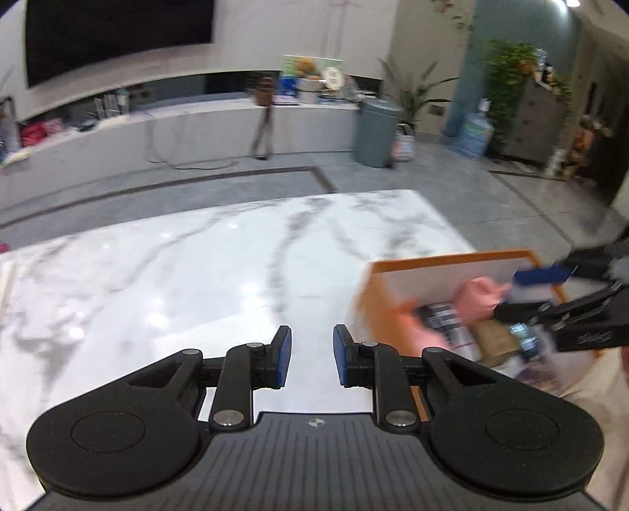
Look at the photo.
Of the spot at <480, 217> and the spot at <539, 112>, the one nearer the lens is the spot at <480, 217>.
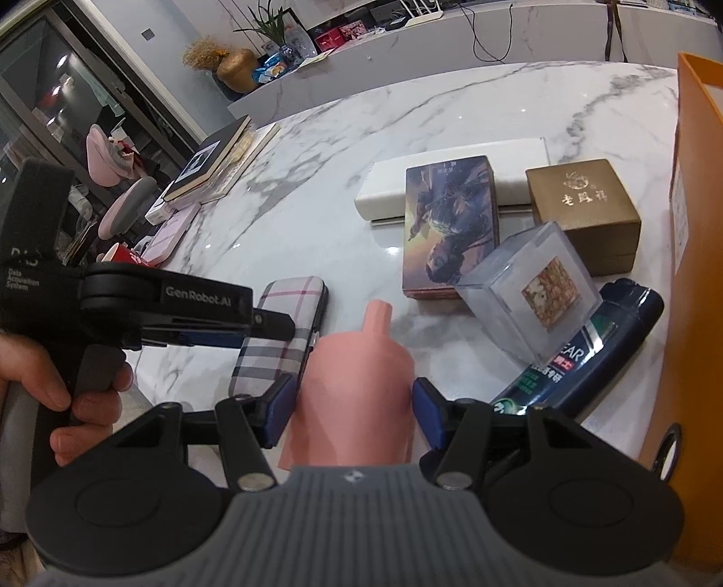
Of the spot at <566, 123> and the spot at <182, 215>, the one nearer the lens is the spot at <566, 123>.
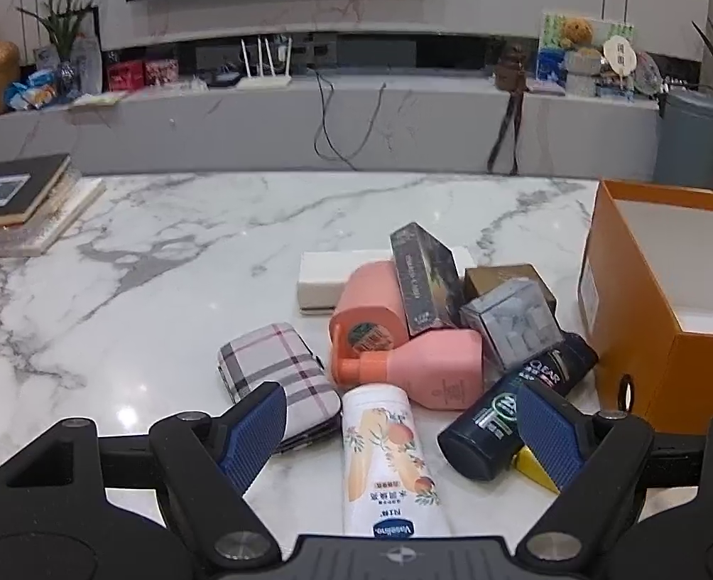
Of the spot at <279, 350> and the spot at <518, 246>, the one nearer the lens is the spot at <279, 350>.
